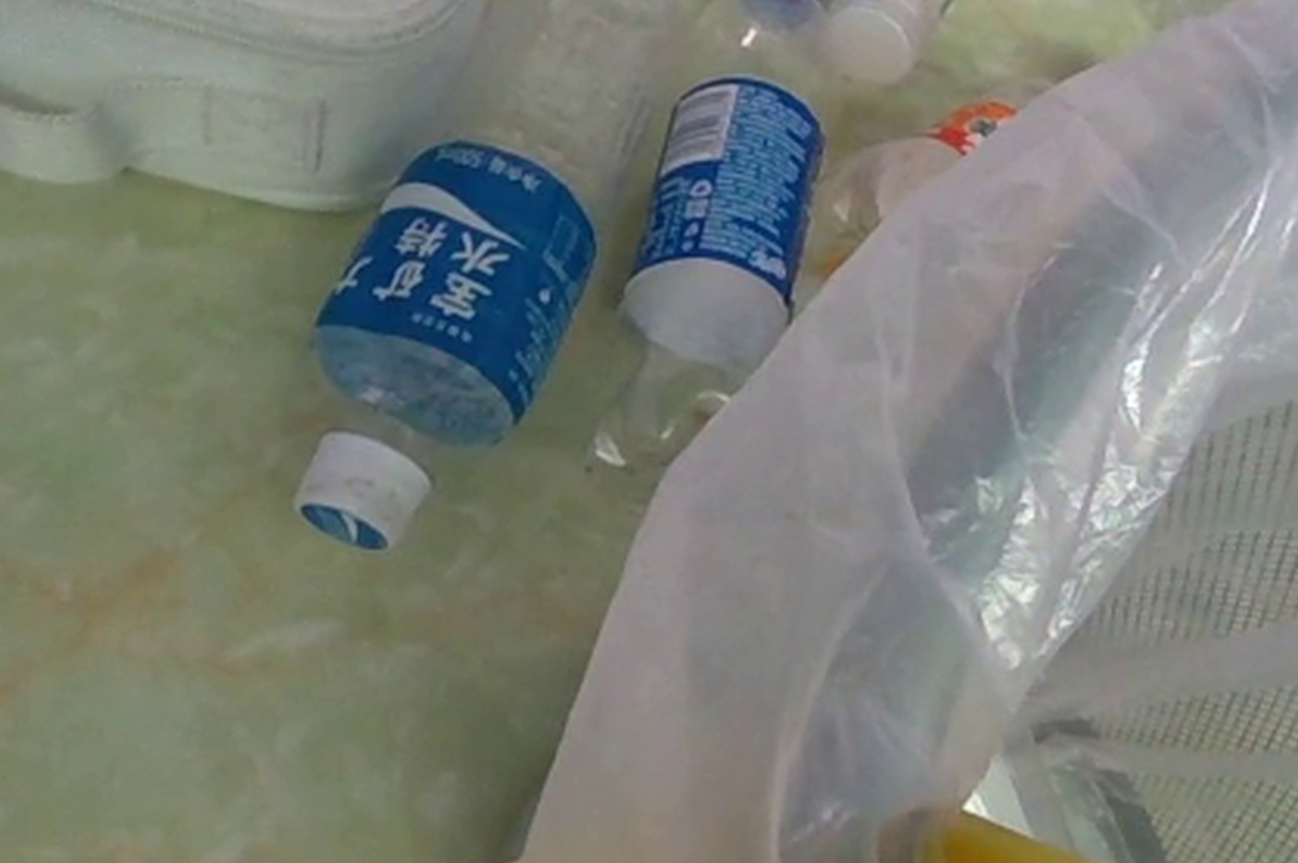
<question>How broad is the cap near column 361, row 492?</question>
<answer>1 inch, roughly.</answer>
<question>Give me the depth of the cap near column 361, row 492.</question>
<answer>The cap near column 361, row 492 sits about 13 inches away.</answer>
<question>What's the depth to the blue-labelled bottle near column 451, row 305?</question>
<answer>I'd say 13 inches.</answer>
